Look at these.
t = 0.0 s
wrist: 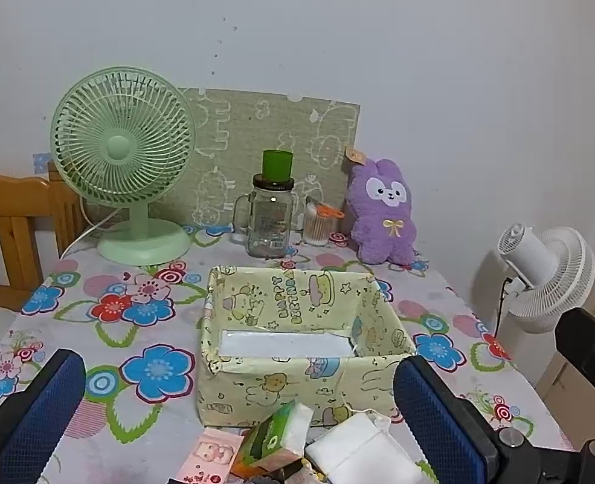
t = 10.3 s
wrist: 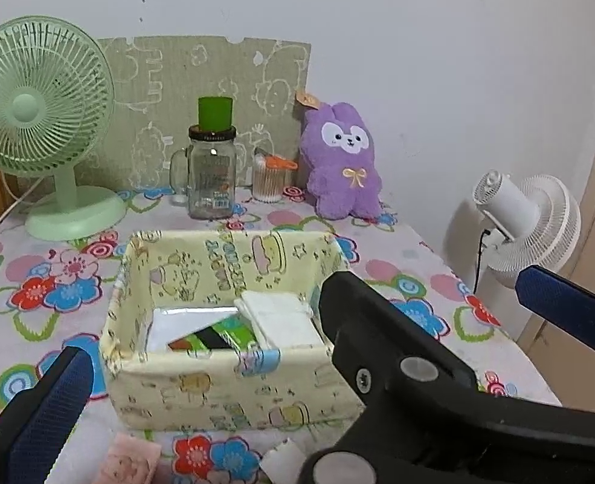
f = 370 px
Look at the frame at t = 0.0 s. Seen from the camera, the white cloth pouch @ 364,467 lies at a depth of 10.2 in.
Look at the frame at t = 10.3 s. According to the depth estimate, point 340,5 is 23.2 in from the camera.
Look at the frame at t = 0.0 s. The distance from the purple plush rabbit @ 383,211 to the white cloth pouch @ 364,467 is 20.2 in.
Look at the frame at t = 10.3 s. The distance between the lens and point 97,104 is 15.1 in.
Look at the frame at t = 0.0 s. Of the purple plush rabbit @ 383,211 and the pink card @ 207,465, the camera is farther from the purple plush rabbit.
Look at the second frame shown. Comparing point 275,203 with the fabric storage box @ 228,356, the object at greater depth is point 275,203.
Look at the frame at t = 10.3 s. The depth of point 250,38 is 22.8 in.
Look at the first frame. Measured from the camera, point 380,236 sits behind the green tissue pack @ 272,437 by 16.7 in.
